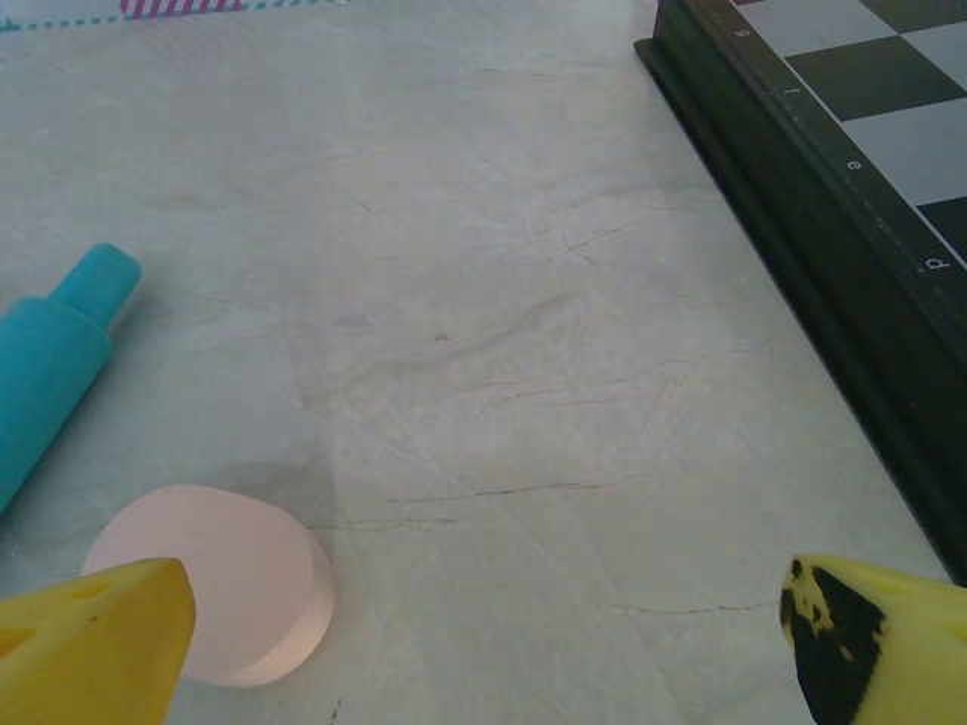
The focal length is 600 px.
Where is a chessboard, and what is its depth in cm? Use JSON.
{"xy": [816, 198], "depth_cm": 17.7}
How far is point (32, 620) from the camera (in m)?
0.07
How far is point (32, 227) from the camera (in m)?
0.27
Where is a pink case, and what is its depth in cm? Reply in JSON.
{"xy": [213, 580], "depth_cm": 13.7}
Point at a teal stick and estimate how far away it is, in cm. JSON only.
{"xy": [53, 364], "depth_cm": 18.3}
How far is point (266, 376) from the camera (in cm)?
20.0
